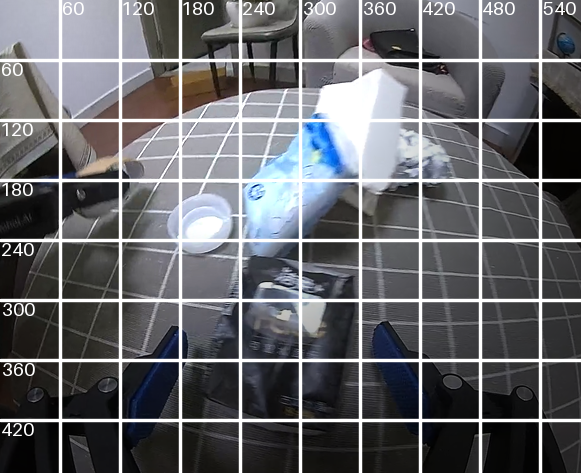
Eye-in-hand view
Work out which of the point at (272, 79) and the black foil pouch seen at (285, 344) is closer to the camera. The closer one is the black foil pouch seen at (285, 344).
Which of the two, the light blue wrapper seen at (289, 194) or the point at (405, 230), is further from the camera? The point at (405, 230) is deeper.
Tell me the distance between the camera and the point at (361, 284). It's roughly 5.9 in from the lens.
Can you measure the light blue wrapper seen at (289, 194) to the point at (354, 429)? The distance is about 4.7 in.
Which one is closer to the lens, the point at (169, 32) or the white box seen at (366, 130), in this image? Going with the white box seen at (366, 130).
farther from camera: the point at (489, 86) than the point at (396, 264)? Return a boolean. True
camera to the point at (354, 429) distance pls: Roughly 4.0 in from the viewpoint.
